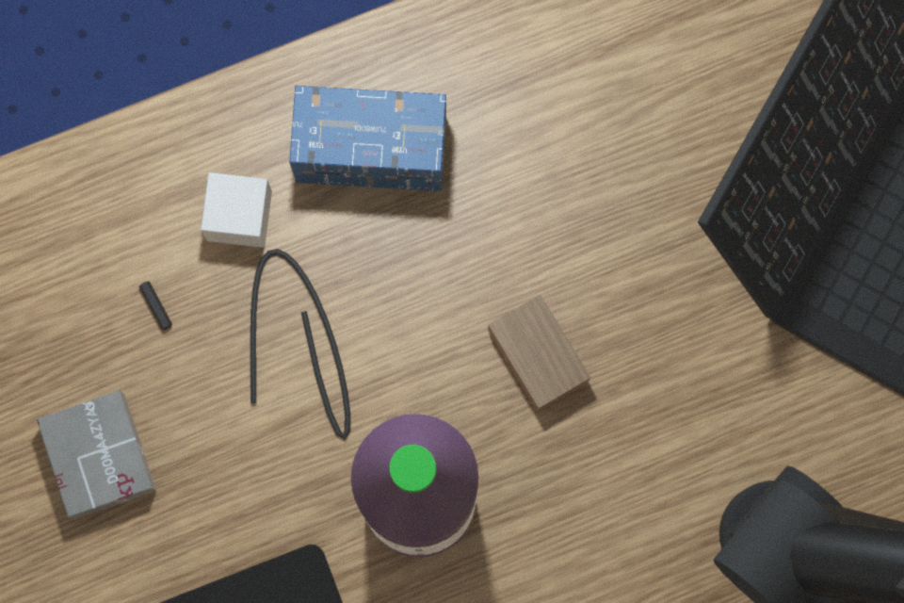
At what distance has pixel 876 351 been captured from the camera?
5.593 ft

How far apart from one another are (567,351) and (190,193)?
33.3cm

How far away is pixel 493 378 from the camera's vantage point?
171.3 cm

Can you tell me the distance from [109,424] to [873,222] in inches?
24.84

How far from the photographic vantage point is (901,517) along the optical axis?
66.74 inches

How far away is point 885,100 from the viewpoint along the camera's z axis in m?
1.720

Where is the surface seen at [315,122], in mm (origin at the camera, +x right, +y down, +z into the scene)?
(-107, -140, 1672)

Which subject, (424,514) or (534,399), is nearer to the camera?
(424,514)

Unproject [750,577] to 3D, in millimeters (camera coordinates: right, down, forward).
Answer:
(185, 171, 1322)

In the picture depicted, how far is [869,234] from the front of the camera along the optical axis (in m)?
1.720

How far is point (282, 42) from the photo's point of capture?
271.0 centimetres

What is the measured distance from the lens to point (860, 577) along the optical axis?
1.291 metres

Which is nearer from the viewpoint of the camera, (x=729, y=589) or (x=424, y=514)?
(x=424, y=514)

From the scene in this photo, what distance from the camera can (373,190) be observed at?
173.8cm

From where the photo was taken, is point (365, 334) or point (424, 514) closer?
point (424, 514)

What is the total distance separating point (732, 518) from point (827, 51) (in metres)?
0.367

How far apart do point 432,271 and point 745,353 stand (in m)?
0.260
